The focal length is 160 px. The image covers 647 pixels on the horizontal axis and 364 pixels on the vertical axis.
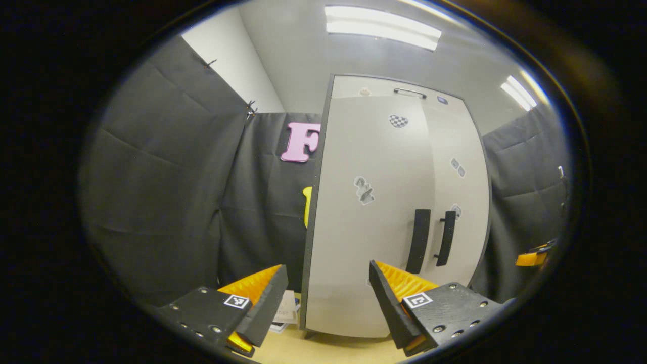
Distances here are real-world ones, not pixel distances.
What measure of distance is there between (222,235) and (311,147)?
0.913m

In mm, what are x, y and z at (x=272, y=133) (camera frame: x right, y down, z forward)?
(-394, -423, 1120)

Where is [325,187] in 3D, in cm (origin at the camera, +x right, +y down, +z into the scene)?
(0.2, 1.4, 37.8)

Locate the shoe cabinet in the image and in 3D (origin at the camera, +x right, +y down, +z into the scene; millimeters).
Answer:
(384, 212), at (134, 77, 340)

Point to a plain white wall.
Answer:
(227, 65)

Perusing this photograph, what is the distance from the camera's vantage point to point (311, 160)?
105.1 cm

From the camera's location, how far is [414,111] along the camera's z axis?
1.229ft

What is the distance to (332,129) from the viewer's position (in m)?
0.410

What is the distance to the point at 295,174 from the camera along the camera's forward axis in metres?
1.021

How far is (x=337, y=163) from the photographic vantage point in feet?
1.263

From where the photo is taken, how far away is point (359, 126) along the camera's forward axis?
1.301ft

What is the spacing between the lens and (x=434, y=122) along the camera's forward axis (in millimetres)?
378

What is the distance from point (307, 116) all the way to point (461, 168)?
113.5 cm

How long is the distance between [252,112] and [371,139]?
127.0cm

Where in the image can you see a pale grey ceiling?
(303, 45)

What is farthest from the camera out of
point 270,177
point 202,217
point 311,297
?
point 270,177

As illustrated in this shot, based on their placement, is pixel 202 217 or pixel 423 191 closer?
pixel 423 191

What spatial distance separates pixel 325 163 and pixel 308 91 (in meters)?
2.435

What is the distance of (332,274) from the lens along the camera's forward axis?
0.328 m
